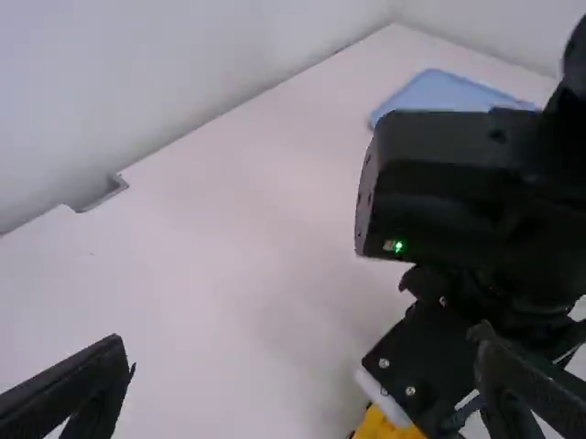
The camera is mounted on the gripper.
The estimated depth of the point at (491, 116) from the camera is 5.9 inches.
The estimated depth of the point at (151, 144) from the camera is 19.4 inches.
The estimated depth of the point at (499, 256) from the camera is 6.1 inches.
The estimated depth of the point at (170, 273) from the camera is 14.1 inches.
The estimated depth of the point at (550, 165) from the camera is 5.1 inches.
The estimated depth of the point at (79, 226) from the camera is 15.2 inches.
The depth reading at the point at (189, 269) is 14.4 inches.
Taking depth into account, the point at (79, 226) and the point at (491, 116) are 15.9 inches apart.
